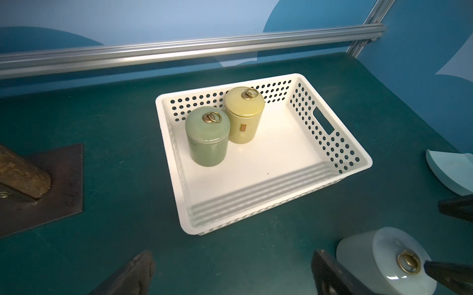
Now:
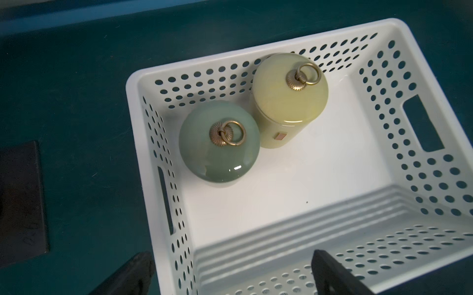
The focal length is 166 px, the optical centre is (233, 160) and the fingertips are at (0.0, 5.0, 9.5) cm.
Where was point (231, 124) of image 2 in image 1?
[213, 113]
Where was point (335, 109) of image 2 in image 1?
[280, 122]
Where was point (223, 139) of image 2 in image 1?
[210, 118]
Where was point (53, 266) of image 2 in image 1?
[84, 222]
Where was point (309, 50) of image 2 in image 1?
[255, 87]
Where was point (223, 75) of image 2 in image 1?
[209, 100]
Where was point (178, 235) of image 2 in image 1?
[185, 191]
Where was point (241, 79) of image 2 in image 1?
[219, 103]
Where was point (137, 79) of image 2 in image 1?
[161, 98]
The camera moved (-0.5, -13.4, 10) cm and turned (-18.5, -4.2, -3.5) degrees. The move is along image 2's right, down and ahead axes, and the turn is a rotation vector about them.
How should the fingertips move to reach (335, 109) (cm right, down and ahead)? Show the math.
Match in image 1: (280, 122)
Lens distortion: small
Without the rotation = (280, 122) rotated by (18.5, 4.2, 3.5) degrees = (306, 61)
Shift in y = 61 - 109 = -48 px
Pixels from centre = 61 - 160 = -99 px
Depth = (focal length × move down - pixels from centre × move ahead) / shift = (166 × (-13.4) - (-99) × 10) / (-48) = (-2224.4 - (-990)) / (-48) = -1234.4 / (-48) = 25.7 cm
Right of the camera ≈ 15.9 cm
Down from the camera ≈ -7.3 cm
From the fingertips = (right, down, depth) - fingertips = (15.9, -7.3, 25.7) - (0.0, 5.0, 9.5) = (15.9, -12.3, 16.2) cm
Is that point where the fingertips would close? no
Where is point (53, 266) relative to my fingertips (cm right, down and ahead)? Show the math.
Match in image 1: (84, 222)
Lens distortion: small
Without the rotation = (84, 222) rotated by (18.5, 4.2, 3.5) degrees = (110, 156)
Shift in y = 156 - 266 = -110 px
Pixels from centre = 156 - 160 = -4 px
Depth = (focal length × move down - pixels from centre × move ahead) / shift = (166 × (-13.4) - (-4) × 10) / (-110) = (-2224.4 - (-40)) / (-110) = -2184.4 / (-110) = 19.9 cm
Right of the camera ≈ -21.8 cm
Down from the camera ≈ 12.0 cm
From the fingertips = (right, down, depth) - fingertips = (-21.8, 12.0, 19.9) - (0.0, 5.0, 9.5) = (-21.8, 7.0, 10.4) cm
Is that point where the fingertips would close? no
